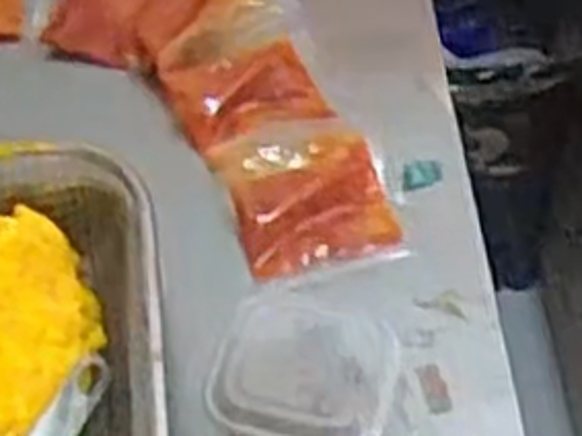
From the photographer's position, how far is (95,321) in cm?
64.6

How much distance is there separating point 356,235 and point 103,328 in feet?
0.450

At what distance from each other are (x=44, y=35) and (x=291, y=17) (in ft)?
0.430

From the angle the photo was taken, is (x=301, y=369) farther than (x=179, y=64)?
No

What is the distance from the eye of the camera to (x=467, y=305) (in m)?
0.689

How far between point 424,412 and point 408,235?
98 millimetres

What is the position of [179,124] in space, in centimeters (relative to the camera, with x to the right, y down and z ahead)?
(-5.7, -4.8, 76.7)

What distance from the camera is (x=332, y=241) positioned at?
715 mm

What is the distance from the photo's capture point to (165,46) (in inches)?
30.62

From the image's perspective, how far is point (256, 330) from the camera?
62.6 centimetres

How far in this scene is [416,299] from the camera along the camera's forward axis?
27.11 inches

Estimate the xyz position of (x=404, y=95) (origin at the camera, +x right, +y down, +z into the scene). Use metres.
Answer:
(0.061, -0.066, 0.805)

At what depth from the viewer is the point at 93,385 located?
24.79 inches

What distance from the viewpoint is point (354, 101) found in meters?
0.792

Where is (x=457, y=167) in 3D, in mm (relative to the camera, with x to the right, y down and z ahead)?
(83, -25, 749)

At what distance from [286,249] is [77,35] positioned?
172mm

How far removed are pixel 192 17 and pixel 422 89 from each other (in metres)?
0.131

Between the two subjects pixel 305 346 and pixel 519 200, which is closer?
pixel 305 346

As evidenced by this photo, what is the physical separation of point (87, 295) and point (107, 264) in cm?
2.1

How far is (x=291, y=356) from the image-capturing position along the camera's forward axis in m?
0.626
